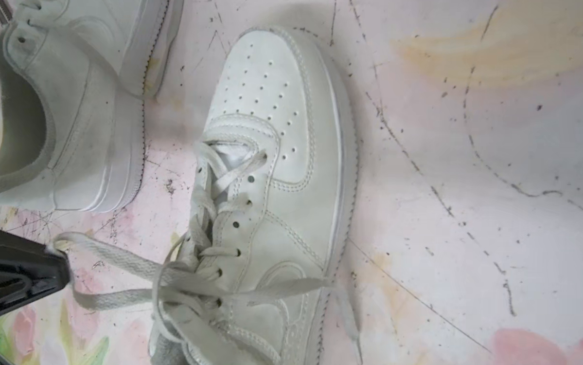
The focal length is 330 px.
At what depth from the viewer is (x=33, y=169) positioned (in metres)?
0.23

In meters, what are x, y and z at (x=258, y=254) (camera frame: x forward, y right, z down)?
(0.174, -0.018, 0.037)

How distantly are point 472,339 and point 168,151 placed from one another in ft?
0.89

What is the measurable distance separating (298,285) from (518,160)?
140mm

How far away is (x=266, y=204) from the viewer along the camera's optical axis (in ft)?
0.60

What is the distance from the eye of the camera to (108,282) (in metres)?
0.33

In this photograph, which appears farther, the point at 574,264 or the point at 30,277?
the point at 574,264

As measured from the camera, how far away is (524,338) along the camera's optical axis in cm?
18.4

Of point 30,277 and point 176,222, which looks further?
point 176,222

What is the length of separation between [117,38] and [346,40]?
185 millimetres

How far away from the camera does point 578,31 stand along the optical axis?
0.18m

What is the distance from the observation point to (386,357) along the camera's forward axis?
0.696 feet

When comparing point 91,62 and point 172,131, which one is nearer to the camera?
point 91,62

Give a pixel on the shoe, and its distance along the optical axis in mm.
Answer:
(282, 168), 188 mm

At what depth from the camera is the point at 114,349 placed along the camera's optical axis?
318 millimetres

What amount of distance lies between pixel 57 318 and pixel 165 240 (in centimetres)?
19.6

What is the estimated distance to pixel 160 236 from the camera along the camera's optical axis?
29.9cm

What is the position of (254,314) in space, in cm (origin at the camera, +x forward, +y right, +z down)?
(16.4, -2.0, 6.4)
